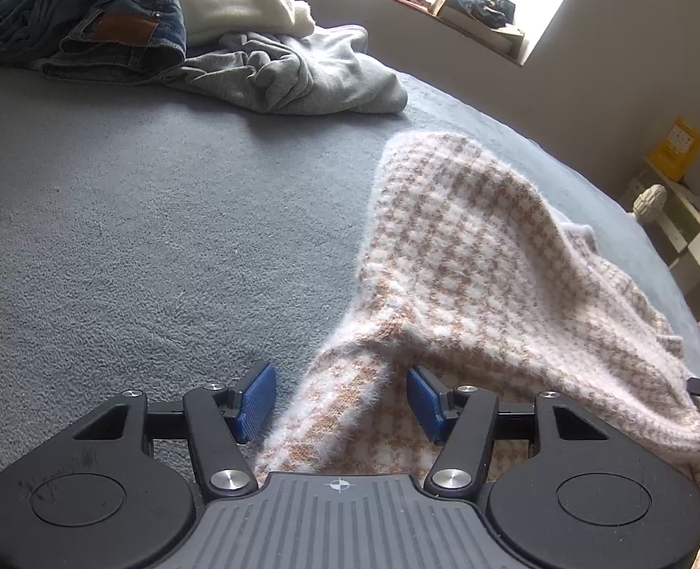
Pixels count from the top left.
true distance the point at (327, 486) to the point at (545, 119)	159.9 cm
the point at (244, 169) z-depth	25.3 cm
the point at (406, 369) camera distance	14.0 cm
est. distance the point at (244, 169) to the point at (406, 369)	18.8 cm
the point at (353, 66) distance to camera	40.2 cm
